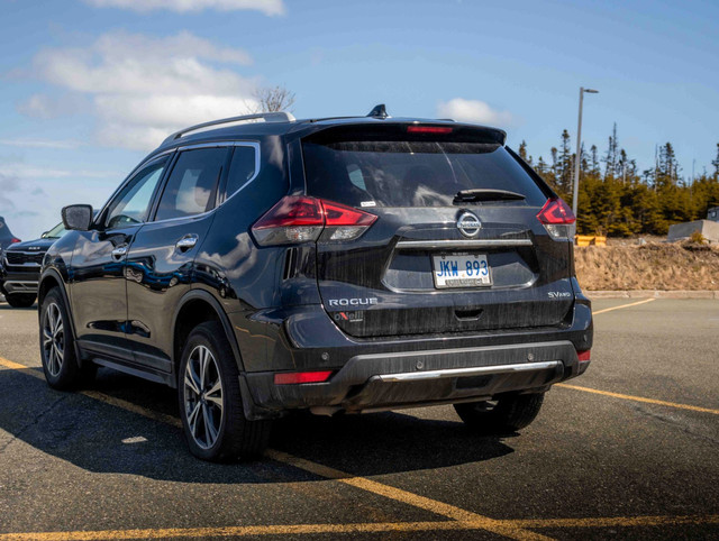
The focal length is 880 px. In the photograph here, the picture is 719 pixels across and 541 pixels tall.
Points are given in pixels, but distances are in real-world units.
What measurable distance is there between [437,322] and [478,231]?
0.53m

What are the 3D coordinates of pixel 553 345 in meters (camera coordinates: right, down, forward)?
(1.04, 0.40, 4.70)

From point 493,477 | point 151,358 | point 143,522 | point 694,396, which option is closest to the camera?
point 143,522

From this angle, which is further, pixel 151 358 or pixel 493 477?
pixel 151 358

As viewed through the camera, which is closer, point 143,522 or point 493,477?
point 143,522

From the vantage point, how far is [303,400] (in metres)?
4.30

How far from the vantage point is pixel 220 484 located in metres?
4.55

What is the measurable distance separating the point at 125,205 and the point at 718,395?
16.2ft

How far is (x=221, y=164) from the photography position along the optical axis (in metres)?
5.29

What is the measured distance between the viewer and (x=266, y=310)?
14.3 ft

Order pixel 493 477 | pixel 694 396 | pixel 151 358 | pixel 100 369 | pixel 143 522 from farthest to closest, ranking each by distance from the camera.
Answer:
pixel 100 369
pixel 694 396
pixel 151 358
pixel 493 477
pixel 143 522

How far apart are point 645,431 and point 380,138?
8.96ft

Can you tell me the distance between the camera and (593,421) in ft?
20.1

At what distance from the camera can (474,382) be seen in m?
4.50

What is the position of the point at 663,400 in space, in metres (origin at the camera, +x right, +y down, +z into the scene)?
(2.39, 1.02, 6.93)

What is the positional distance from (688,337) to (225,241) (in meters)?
8.41

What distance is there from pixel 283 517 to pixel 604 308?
14.3 m

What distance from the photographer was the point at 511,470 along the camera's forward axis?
481 cm

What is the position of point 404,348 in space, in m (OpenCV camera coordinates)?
(0.22, 0.38, 4.33)

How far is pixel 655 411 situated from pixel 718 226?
188 ft

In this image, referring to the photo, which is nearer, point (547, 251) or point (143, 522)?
point (143, 522)

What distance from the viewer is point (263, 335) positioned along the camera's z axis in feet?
14.3

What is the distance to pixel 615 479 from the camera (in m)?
4.64
